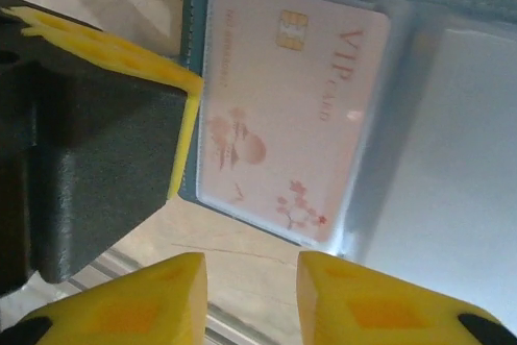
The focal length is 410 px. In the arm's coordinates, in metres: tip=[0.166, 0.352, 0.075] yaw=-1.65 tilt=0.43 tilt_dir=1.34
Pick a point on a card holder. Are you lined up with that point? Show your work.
Card holder: at (324, 64)
Spot straight below the gripper: (314, 167)
Error right in the image ≈ 0.001 m
Error up in the image ≈ 0.035 m
Image right, in the arm's axes = (cos(yaw), sin(yaw)) = (cos(-1.65), sin(-1.65)) = (-0.079, -0.997)
Image up, in the arm's axes = (-sin(yaw), cos(yaw)) = (0.997, -0.079)
Move = error right × image right + error up × image up = 0.001 × (-0.079, -0.997) + 0.035 × (0.997, -0.079) = (0.035, -0.004) m
Goal = tip + move = (0.166, 0.352) + (0.035, -0.004) = (0.201, 0.348) m
Length of the move = √(0.035² + (-0.004)²) = 0.035 m
Lined up (within 0.02 m)? 0.035 ≥ 0.02, so no
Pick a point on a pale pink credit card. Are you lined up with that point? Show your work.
Pale pink credit card: at (294, 59)
Spot straight below the gripper: (314, 167)
Error right in the image ≈ -0.008 m
Error up in the image ≈ 0.035 m
Image right, in the arm's axes = (cos(yaw), sin(yaw)) = (cos(-1.65), sin(-1.65)) = (-0.079, -0.997)
Image up, in the arm's axes = (-sin(yaw), cos(yaw)) = (0.997, -0.079)
Move = error right × image right + error up × image up = -0.008 × (-0.079, -0.997) + 0.035 × (0.997, -0.079) = (0.036, 0.005) m
Goal = tip + move = (0.166, 0.352) + (0.036, 0.005) = (0.202, 0.357) m
Length of the move = √(0.036² + 0.005²) = 0.036 m
Lined up (within 0.02 m)? 0.036 ≥ 0.02, so no
